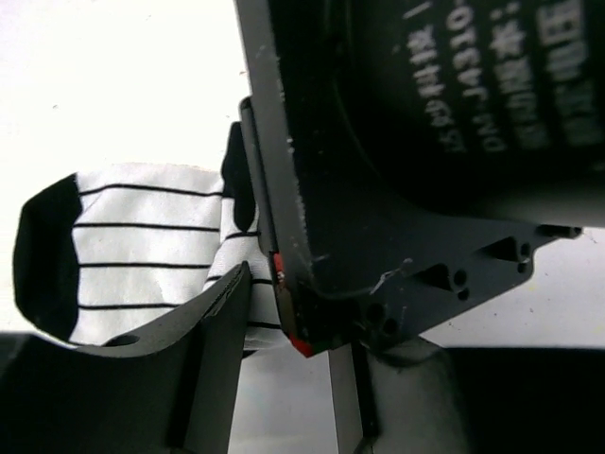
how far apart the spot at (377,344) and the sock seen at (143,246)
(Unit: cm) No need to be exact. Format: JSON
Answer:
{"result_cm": 13}
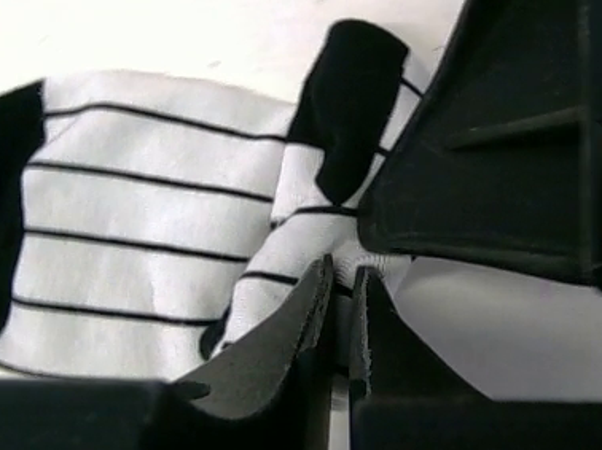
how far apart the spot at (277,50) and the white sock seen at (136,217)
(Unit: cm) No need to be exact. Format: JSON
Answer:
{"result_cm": 6}
